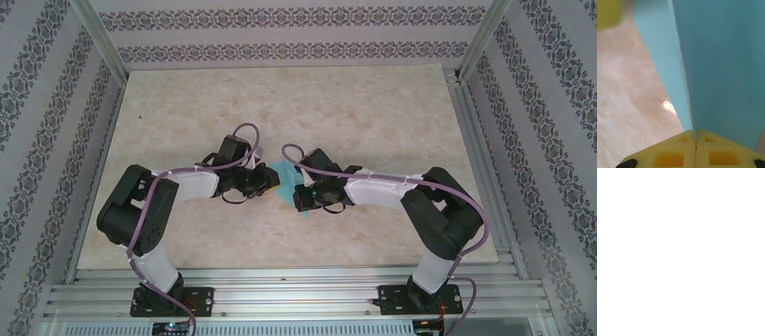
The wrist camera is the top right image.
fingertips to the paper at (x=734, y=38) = 5.4 centimetres
